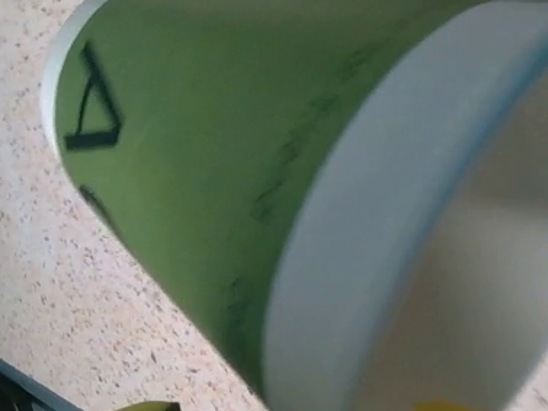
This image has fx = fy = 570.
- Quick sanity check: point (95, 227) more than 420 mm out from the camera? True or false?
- false
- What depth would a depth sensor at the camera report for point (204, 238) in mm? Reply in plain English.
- Point (204, 238) sits about 82 mm away.
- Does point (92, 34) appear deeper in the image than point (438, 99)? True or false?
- true
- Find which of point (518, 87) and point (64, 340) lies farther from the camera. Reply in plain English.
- Point (64, 340) sits farther back.
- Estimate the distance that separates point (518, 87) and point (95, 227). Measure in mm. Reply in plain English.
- It's about 227 mm.
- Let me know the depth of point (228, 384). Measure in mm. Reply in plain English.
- The depth is 226 mm.
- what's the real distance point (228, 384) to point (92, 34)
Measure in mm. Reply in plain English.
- It comes to 154 mm.
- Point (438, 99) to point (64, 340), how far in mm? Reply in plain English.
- Around 303 mm, point to point.
